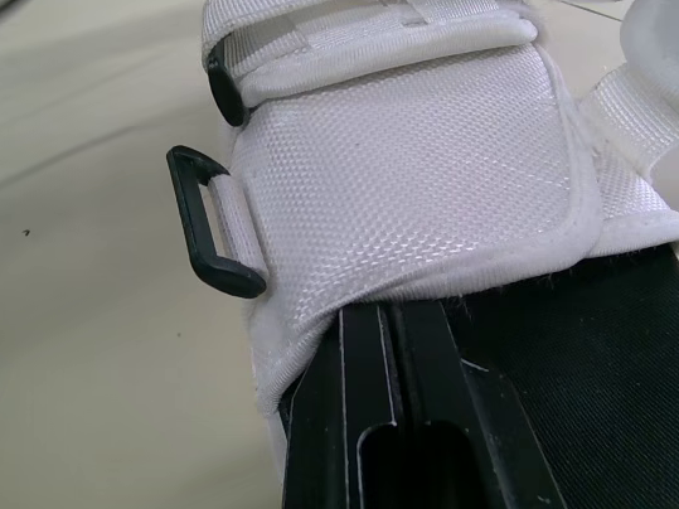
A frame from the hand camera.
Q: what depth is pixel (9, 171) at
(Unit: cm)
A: 19.9 cm
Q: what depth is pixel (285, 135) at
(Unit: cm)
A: 11.2 cm
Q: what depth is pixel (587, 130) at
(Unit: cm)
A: 11.1 cm
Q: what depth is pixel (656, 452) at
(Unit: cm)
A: 8.9 cm
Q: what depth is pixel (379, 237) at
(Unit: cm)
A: 8.5 cm
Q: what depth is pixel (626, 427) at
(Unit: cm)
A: 8.9 cm
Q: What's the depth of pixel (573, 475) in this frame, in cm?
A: 8.5 cm
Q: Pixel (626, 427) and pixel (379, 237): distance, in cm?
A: 5.8 cm
